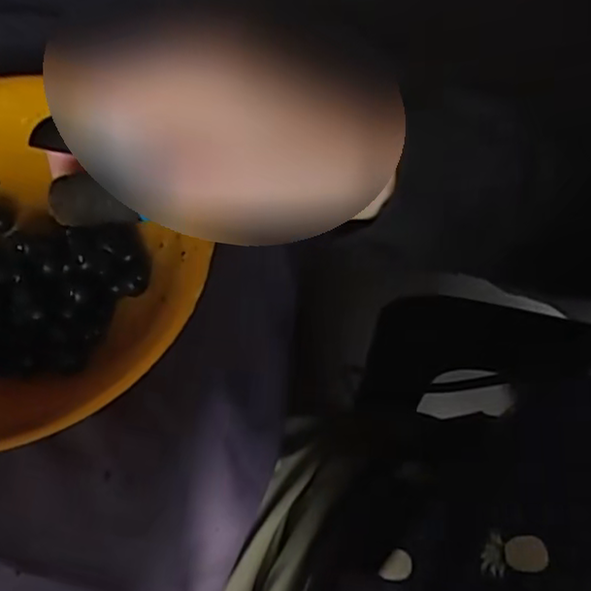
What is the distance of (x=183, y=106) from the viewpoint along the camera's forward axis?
0.224 m

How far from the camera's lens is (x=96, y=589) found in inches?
12.09

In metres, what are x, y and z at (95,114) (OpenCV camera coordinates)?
(-0.070, -0.064, 0.238)

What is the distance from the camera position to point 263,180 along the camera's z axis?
0.793 feet

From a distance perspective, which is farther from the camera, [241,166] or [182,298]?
[182,298]

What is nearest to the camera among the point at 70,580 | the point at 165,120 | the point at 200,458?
the point at 165,120

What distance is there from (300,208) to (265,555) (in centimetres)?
25.8

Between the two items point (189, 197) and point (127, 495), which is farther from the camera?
point (127, 495)

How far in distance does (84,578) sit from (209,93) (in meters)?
0.231

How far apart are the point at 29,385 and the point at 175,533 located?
0.351ft

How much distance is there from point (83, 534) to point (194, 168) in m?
0.196

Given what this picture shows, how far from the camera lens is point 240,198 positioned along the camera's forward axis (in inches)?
9.65

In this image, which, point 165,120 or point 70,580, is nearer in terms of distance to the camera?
point 165,120

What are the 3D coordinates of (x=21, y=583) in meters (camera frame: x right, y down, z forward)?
(-0.128, 0.135, 0.305)

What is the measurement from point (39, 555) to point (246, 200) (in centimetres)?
20.3

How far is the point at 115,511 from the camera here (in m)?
0.333

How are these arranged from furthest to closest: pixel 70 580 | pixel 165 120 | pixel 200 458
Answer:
pixel 200 458 → pixel 70 580 → pixel 165 120

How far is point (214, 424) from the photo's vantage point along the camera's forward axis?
15.06 inches

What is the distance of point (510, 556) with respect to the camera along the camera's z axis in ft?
0.826

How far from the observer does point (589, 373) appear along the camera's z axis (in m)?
0.263

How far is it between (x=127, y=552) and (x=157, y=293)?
13.3 centimetres

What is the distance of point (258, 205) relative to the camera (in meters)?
0.247

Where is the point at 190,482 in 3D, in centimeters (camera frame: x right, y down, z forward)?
(-5.7, 10.1, 36.0)
